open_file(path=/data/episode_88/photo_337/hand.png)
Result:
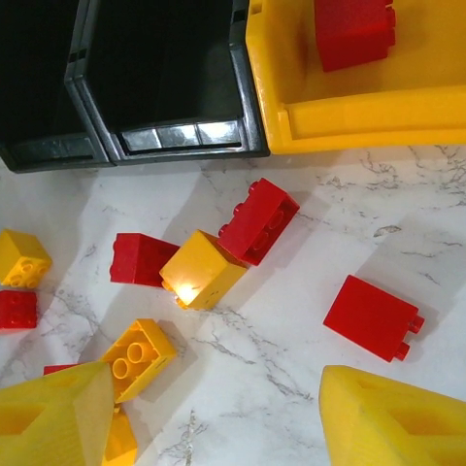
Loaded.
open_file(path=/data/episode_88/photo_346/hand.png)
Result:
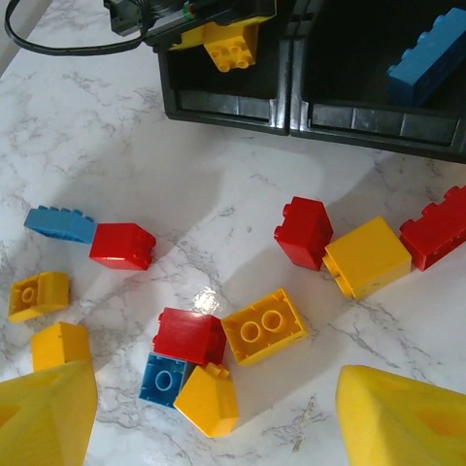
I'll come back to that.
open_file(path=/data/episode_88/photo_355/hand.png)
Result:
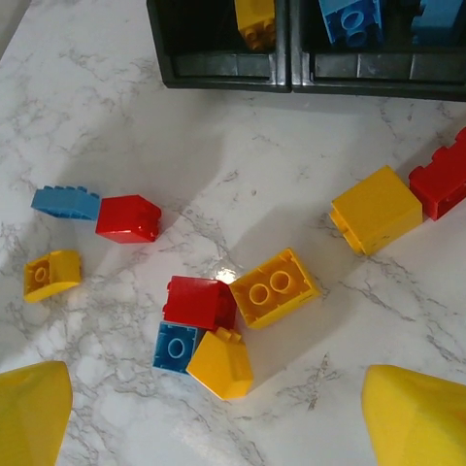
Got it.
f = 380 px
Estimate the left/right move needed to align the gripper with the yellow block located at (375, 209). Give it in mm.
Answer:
89 mm right
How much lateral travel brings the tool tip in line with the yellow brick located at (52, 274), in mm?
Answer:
146 mm left
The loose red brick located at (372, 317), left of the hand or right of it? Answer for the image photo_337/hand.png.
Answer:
right
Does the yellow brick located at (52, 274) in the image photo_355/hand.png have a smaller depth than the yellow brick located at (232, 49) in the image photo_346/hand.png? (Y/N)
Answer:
N
